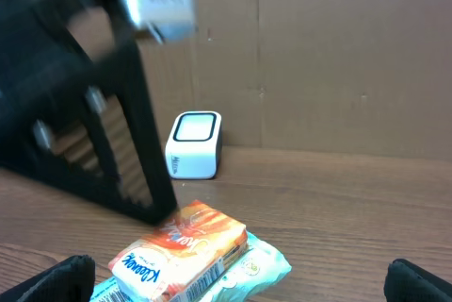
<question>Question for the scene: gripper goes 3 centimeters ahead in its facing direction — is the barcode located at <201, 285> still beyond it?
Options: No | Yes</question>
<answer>Yes</answer>
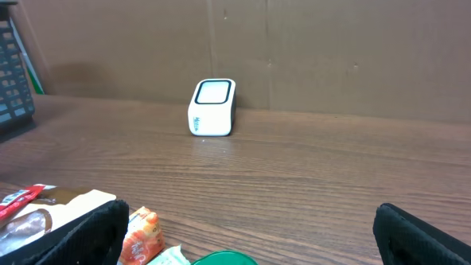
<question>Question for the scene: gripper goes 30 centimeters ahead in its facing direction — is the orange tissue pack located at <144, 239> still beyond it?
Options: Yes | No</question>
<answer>No</answer>
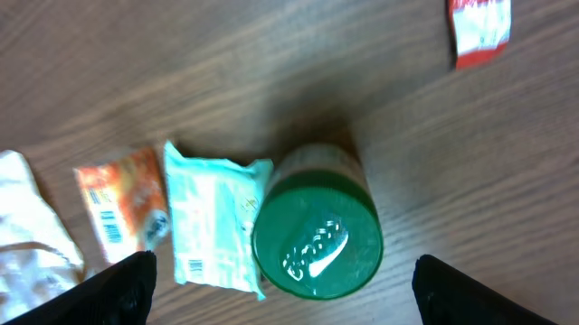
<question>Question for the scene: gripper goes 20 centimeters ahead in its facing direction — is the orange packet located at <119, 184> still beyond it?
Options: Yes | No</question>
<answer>No</answer>
